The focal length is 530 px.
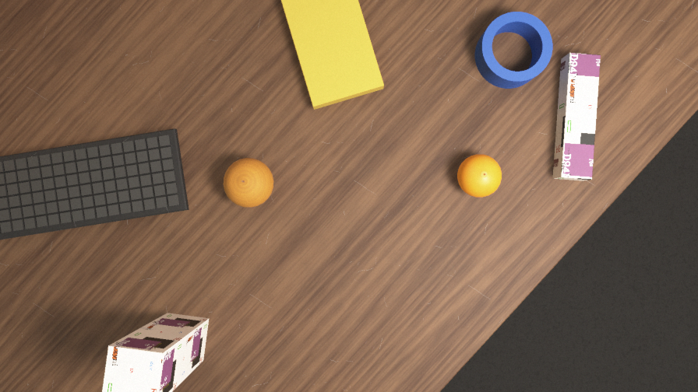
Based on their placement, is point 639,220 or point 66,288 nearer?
point 66,288

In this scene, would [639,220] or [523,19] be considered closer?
[523,19]

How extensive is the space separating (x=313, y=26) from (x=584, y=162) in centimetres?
46.5

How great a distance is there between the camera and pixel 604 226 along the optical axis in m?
1.554

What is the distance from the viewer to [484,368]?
1.547 metres

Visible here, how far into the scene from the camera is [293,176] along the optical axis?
33.37 inches

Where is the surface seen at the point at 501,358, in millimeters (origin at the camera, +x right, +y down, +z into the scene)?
(443, 472, 1548)

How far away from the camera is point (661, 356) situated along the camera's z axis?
60.77 inches

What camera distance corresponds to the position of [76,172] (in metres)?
0.836

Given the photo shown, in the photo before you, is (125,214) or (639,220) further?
(639,220)

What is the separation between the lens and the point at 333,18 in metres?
0.828

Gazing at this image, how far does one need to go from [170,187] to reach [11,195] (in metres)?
0.253

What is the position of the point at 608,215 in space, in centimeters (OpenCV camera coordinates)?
(75.6, 5.6, 155.5)

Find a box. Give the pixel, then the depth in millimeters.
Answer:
(576, 117), 810 millimeters

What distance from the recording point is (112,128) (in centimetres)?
85.2

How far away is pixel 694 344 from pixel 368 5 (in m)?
1.402

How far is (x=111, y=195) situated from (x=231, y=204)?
0.187 m

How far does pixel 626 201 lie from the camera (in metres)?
1.555
